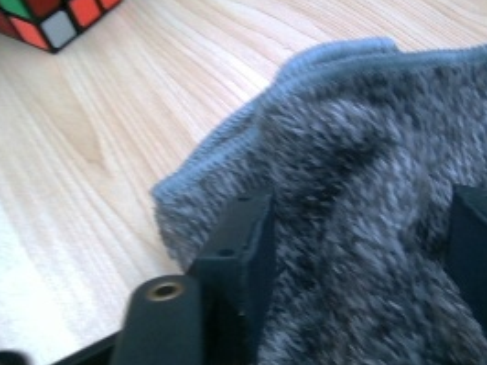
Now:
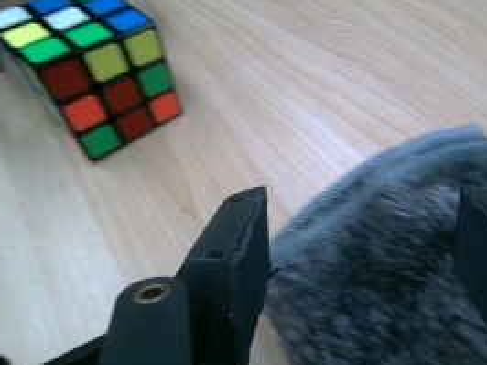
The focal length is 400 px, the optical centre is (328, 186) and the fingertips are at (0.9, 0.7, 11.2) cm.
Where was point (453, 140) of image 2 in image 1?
[357, 51]
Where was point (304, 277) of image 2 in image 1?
[199, 212]
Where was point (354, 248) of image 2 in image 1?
[254, 177]
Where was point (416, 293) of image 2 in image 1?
[323, 221]
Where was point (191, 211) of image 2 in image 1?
[98, 162]
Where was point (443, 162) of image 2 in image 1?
[346, 75]
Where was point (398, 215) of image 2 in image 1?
[292, 133]
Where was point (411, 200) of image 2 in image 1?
[304, 115]
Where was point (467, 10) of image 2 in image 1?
out of view
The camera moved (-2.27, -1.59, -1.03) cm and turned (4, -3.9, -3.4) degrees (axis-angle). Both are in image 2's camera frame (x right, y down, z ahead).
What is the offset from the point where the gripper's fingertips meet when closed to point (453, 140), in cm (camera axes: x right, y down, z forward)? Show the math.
In image 1: (357, 51)
Lens distortion: small
Without the rotation = (357, 51) rotated by (-4, 3.9, 3.4) degrees = (391, 83)
Disparity in x = 391 - 453 = -62 px
Pixels from centre = 391 - 328 = 63 px
Depth = (focal length * move right - pixels from centre * move ahead) / disparity = (400 * (-2.27) - 63 * (-1.03)) / (-62) = (-908 - (-64.89)) / (-62) = -843.11 / (-62) = 13.6 cm
Right of the camera = (x - centre x) * depth / focal length = (453 - 328) * 13.6 / 400 = 4.2 cm
Down from the camera = (y - centre y) * depth / focal length = (140 - 186) * 13.6 / 400 = -1.6 cm
From the fingertips = (right, down, depth) - fingertips = (4.2, -1.6, 13.6) - (0.9, 0.7, 11.2) = (3.3, -2.3, 2.4) cm
Between the fingers? no
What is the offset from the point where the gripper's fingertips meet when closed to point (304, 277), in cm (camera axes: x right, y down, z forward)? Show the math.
In image 1: (199, 212)
Lens distortion: small
Without the rotation = (199, 212) rotated by (-4, 3.9, 3.4) degrees = (226, 233)
Disparity in x = 226 - 304 = -78 px
Pixels from centre = 226 - 328 = -102 px
Depth = (focal length * move right - pixels from centre * move ahead) / disparity = (400 * (-2.27) - (-102) * (-1.03)) / (-78) = (-908 - 105.06) / (-78) = -1013.06 / (-78) = 13.0 cm
Right of the camera = (x - centre x) * depth / focal length = (304 - 328) * 13.0 / 400 = -0.8 cm
Down from the camera = (y - centre y) * depth / focal length = (277 - 186) * 13.0 / 400 = 3.0 cm
From the fingertips = (right, down, depth) - fingertips = (-0.8, 3.0, 13.0) - (0.9, 0.7, 11.2) = (-1.7, 2.3, 1.8) cm
Between the fingers? no
